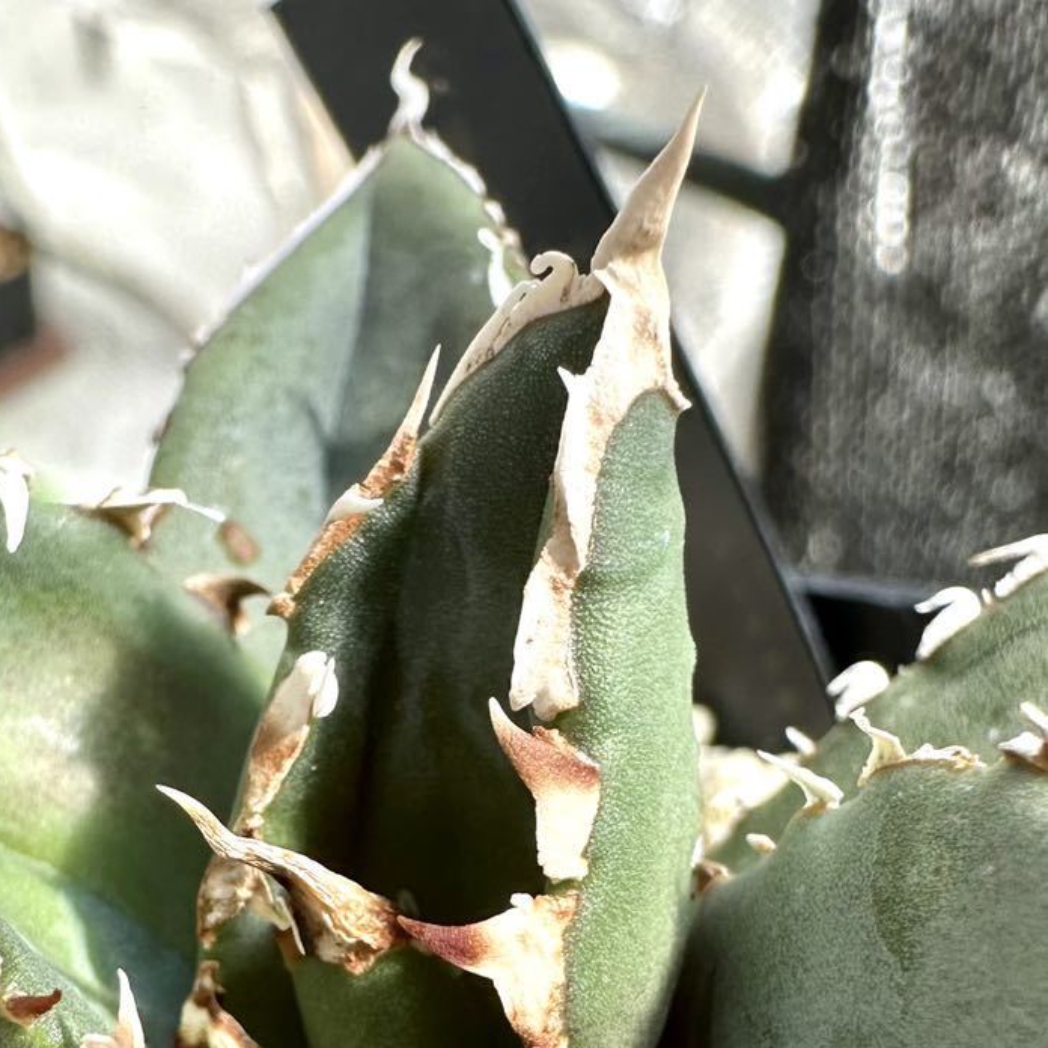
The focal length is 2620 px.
The longest measurement of the dried leaf tip @ (x=595, y=420) is around 0.03 metres.
Measured in 3D, the distance from the dried leaf tip @ (x=595, y=420) to the brown spine tip @ (x=307, y=893) is 0.03 metres.
The range from the camera to the dried leaf tip @ (x=595, y=420) is 0.14 metres.
